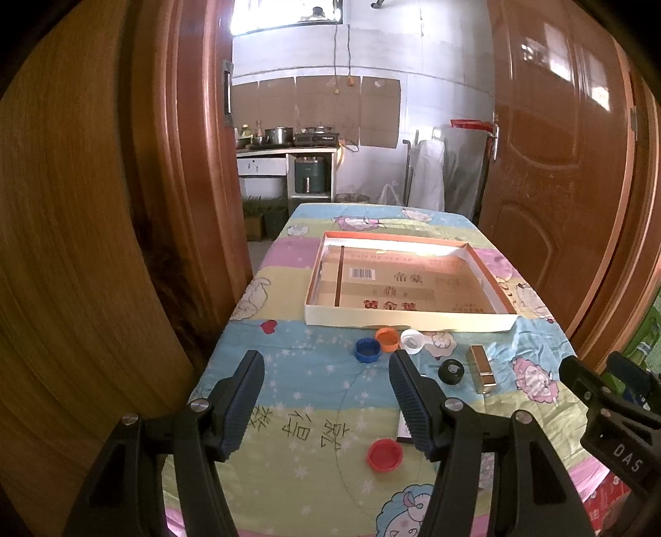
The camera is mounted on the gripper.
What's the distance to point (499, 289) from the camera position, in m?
0.336
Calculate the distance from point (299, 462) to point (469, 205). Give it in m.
1.588
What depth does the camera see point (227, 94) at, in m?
0.239
